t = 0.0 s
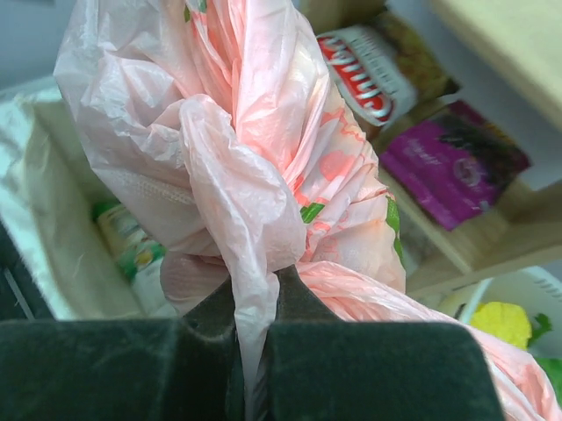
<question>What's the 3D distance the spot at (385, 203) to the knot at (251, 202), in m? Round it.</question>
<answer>0.11 m</answer>
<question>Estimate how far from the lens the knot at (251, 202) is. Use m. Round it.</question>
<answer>0.10 m</answer>
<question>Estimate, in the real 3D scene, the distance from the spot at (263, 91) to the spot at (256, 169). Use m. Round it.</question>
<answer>0.03 m</answer>
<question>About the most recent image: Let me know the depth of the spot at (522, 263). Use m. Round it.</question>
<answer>0.38 m</answer>
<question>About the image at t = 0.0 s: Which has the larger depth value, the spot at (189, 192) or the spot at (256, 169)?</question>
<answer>the spot at (189, 192)</answer>
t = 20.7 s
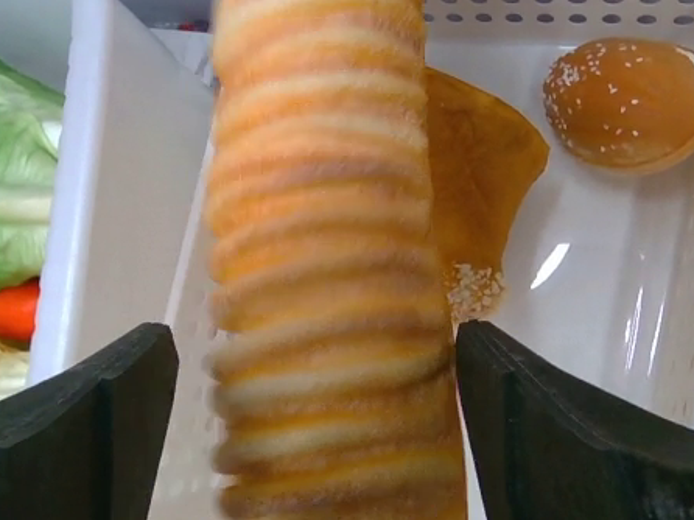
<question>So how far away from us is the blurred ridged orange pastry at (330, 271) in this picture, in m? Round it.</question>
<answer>0.12 m</answer>
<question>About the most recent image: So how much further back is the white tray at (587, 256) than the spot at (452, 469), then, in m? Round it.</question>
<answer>0.16 m</answer>
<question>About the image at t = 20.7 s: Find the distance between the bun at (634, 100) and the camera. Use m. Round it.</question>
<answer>0.23 m</answer>
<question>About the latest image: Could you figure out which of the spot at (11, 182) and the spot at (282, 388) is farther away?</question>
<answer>the spot at (11, 182)</answer>
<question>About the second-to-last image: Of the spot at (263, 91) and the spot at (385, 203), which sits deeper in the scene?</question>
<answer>the spot at (385, 203)</answer>
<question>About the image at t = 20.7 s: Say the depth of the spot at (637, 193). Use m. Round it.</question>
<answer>0.28 m</answer>
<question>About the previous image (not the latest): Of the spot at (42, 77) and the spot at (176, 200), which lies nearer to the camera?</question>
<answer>the spot at (176, 200)</answer>
